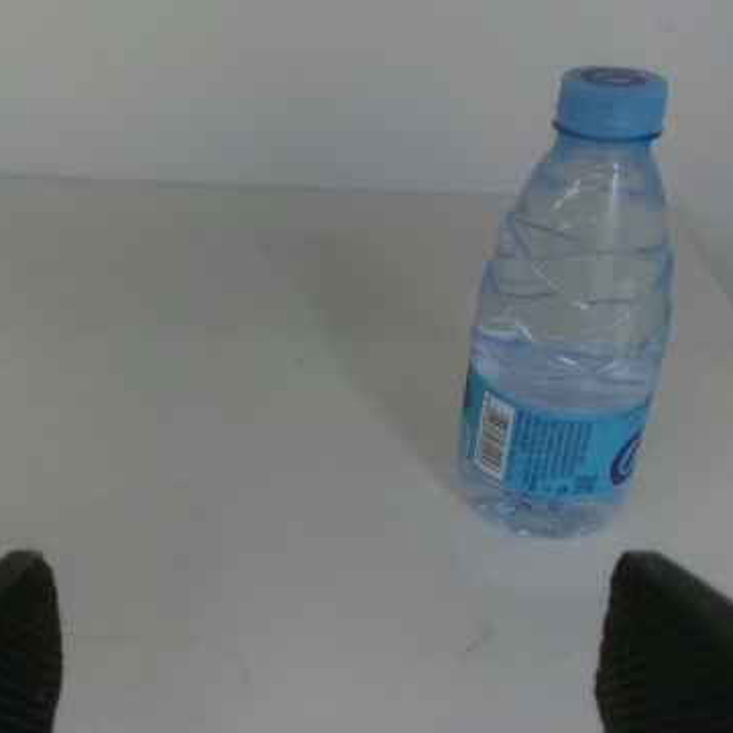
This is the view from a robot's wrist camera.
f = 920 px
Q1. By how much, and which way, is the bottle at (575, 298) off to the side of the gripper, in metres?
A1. right by 0.085

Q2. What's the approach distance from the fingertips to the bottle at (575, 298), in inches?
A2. 7.3

